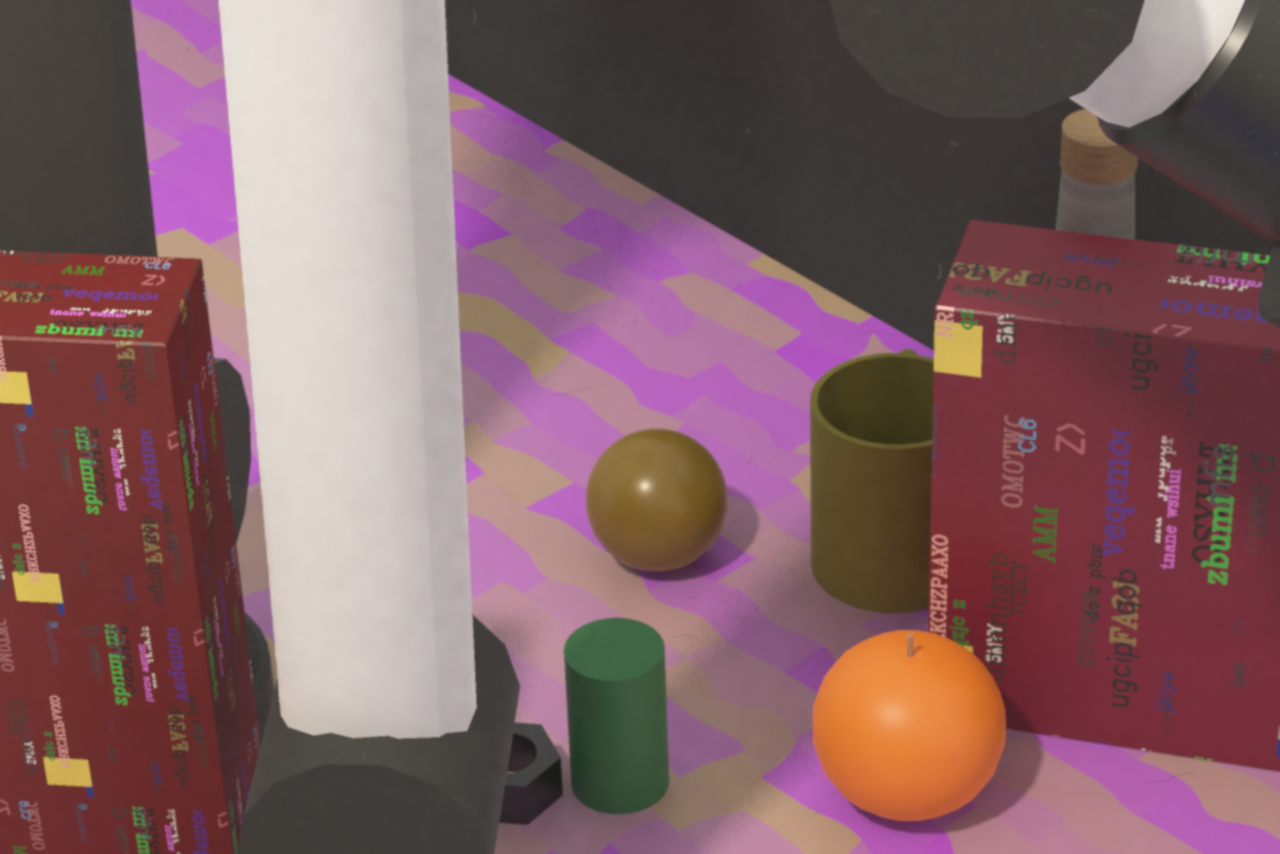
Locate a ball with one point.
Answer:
[656,499]

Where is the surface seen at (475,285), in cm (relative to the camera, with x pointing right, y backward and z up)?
(-8.1, -171.4, 6.9)

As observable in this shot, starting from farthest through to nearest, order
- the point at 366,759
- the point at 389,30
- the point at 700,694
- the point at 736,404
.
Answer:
the point at 736,404
the point at 700,694
the point at 366,759
the point at 389,30

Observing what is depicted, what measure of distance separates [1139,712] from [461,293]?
458 mm

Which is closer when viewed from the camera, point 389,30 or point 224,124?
point 389,30

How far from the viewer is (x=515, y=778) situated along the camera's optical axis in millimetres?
1378

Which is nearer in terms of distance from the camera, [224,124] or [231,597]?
[231,597]

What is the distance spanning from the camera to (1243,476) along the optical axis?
1322 mm

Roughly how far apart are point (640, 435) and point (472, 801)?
13.91 inches

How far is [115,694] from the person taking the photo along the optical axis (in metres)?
1.240

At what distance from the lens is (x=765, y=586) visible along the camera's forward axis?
150.8 cm

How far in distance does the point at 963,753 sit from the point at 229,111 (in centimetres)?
43.5

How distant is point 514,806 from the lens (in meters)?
1.381

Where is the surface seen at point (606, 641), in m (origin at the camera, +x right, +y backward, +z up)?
(-0.013, -1.370, -0.084)

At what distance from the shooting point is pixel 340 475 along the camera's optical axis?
110.6 centimetres

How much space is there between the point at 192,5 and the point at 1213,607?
2.711 feet

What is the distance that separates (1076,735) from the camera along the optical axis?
4.645ft

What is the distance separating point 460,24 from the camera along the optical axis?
196.6cm
